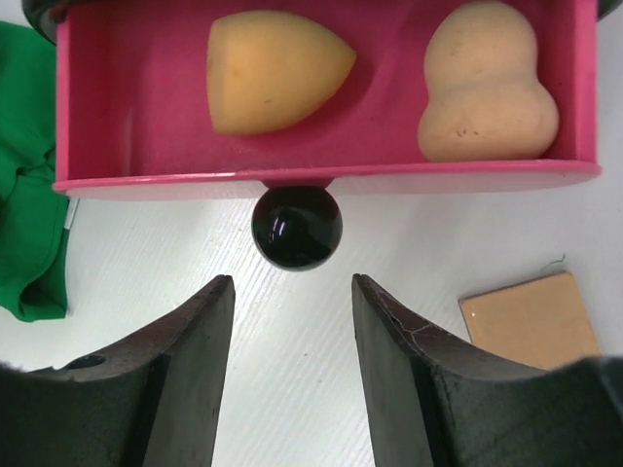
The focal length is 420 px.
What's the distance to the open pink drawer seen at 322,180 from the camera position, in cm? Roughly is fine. I'd say 13cm.
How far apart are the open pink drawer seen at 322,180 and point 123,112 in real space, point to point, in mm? It comes to 93mm.
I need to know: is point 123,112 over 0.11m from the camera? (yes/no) yes
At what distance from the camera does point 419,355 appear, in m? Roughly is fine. I'd say 0.08m.
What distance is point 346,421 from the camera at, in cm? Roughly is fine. Estimated at 29cm.
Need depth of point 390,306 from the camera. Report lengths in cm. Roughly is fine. It's 11cm away.
